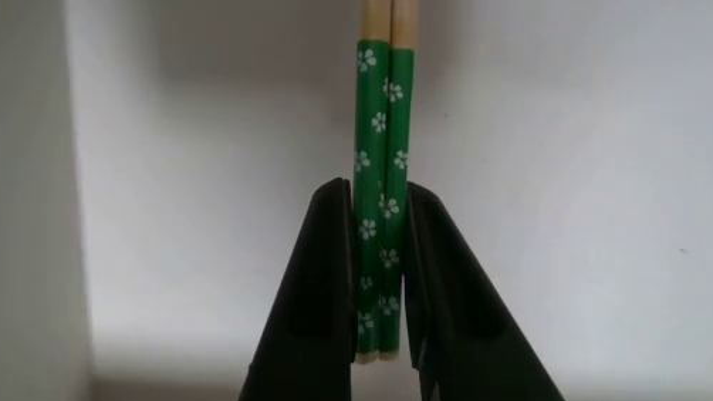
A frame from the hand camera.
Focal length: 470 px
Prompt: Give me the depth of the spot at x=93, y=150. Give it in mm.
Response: 168

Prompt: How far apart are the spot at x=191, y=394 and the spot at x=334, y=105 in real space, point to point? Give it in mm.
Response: 154

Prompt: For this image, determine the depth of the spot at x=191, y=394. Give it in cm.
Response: 21.7

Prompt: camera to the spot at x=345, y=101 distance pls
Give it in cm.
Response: 16.8

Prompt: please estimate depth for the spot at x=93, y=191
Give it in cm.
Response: 17.5

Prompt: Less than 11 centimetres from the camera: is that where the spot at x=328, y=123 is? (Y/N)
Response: N

